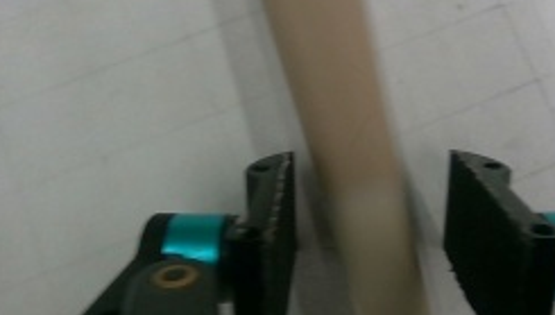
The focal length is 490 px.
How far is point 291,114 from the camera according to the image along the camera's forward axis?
0.11 meters

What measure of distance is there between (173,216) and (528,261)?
0.165 ft

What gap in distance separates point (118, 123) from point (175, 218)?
0.169 ft

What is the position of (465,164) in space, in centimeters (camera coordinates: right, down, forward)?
(3.3, 0.1, 8.4)

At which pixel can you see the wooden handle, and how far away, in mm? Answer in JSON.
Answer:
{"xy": [340, 130], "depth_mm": 90}

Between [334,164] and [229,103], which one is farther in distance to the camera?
[229,103]

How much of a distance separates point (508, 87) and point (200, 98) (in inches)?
2.81

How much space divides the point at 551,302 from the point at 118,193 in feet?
0.29

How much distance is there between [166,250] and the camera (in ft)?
0.23

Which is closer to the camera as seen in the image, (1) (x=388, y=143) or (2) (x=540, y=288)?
(2) (x=540, y=288)

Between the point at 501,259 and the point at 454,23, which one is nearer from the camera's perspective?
the point at 501,259

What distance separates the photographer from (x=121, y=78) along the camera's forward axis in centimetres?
11.8

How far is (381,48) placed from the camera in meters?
0.12

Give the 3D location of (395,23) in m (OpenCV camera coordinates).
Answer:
(0.028, -0.031, 0.115)

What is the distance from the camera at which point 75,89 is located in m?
0.12

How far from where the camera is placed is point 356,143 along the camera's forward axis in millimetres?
90

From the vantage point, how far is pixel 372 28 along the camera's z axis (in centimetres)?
11.5

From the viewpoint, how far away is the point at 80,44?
4.72 inches
